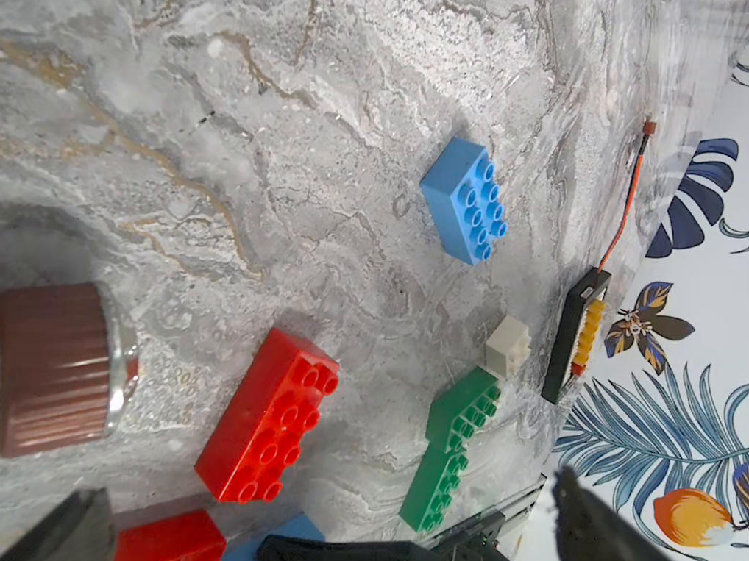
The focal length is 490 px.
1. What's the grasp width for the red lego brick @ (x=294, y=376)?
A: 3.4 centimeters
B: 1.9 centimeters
A
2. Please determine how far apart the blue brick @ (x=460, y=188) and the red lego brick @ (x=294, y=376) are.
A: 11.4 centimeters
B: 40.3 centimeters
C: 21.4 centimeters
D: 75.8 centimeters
A
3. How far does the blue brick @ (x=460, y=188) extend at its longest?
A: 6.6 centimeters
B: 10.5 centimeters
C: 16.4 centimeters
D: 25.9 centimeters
A
